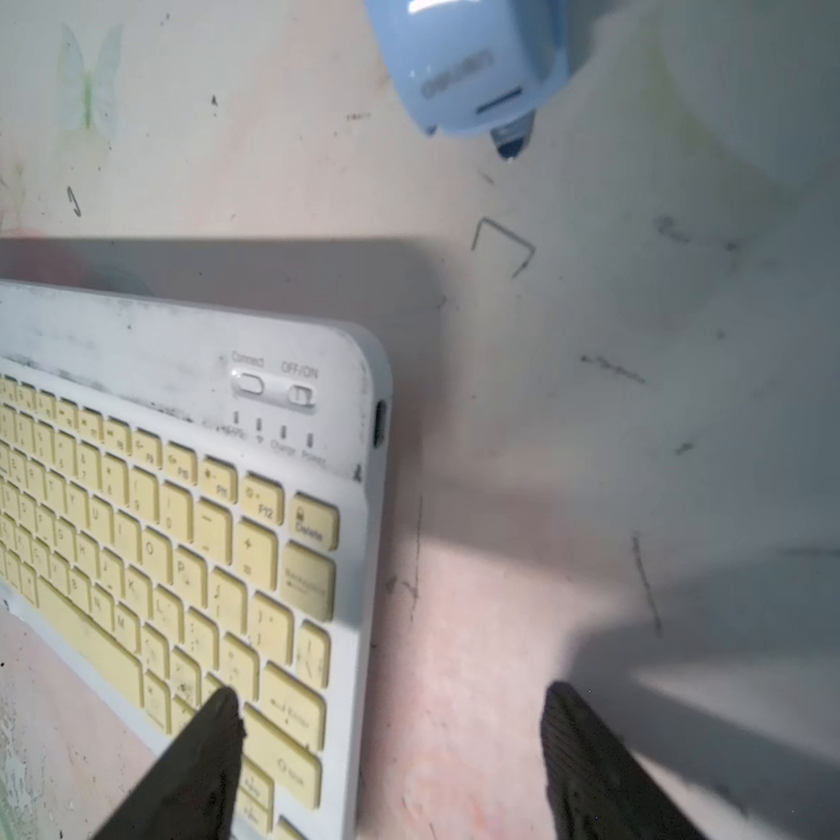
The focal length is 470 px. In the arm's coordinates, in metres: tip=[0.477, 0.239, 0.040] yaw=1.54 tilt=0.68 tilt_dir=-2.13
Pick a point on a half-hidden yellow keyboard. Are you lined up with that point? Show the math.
Half-hidden yellow keyboard: pixel (178, 537)
Spot straight below the gripper: (438, 645)
Gap right in the picture ~ -0.076 m
Gap up in the picture ~ 0.015 m
Picture right, in the arm's axes = (cos(yaw), sin(yaw)) = (cos(1.54), sin(1.54)) = (0.031, 1.000)
Picture up, in the arm's axes = (-sin(yaw), cos(yaw)) = (-1.000, 0.031)
Move = gap right * picture right + gap up * picture up = -0.076 * (0.031, 1.000) + 0.015 * (-1.000, 0.031) = (-0.017, -0.076) m
Goal = tip + move = (0.477, 0.239) + (-0.017, -0.076) = (0.460, 0.163) m
Length of the move = sqrt((-0.017)**2 + (-0.076)**2) = 0.078 m
Lined up (within 0.02 m)? 0.078 >= 0.02, so no
